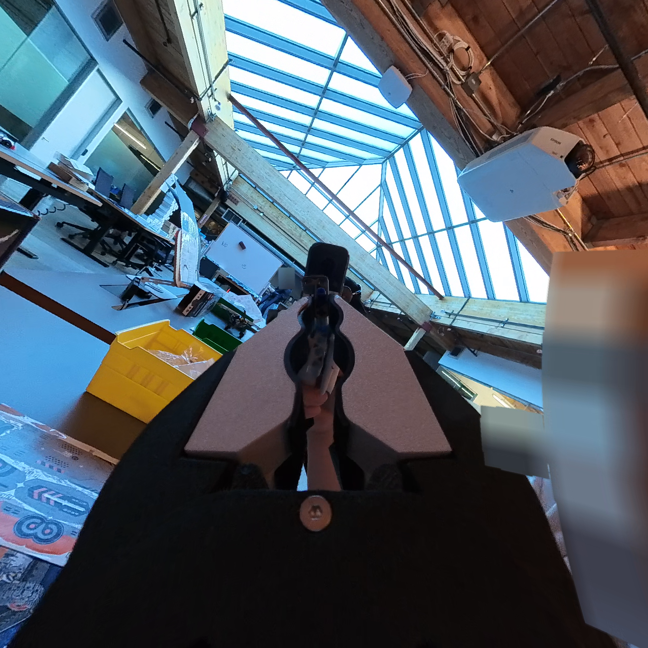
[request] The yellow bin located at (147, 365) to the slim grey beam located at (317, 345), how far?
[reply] 37.4 centimetres
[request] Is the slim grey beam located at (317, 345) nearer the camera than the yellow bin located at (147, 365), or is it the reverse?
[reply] the slim grey beam
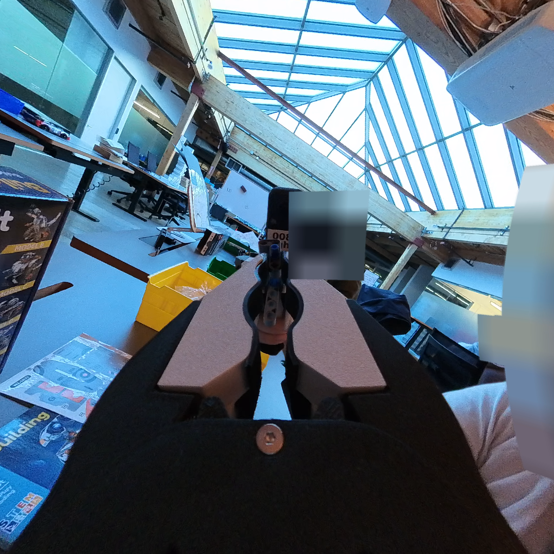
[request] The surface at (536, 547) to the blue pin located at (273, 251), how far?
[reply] 44.3 centimetres
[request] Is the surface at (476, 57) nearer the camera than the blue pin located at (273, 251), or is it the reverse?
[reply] the blue pin located at (273, 251)
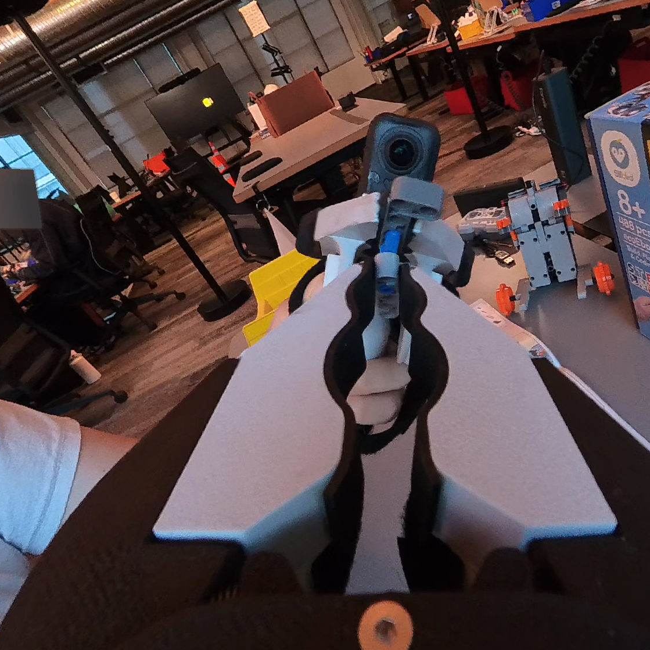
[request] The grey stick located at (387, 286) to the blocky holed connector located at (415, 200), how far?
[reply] 2.8 centimetres
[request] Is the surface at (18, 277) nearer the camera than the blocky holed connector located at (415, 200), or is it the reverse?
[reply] the blocky holed connector located at (415, 200)
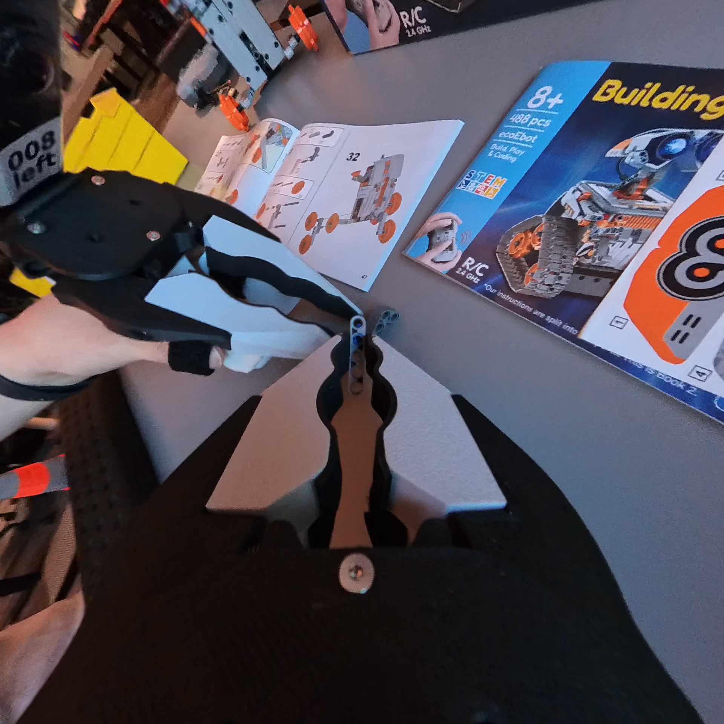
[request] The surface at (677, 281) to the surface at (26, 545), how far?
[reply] 343.3 centimetres
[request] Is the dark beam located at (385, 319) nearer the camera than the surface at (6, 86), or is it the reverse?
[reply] the surface at (6, 86)
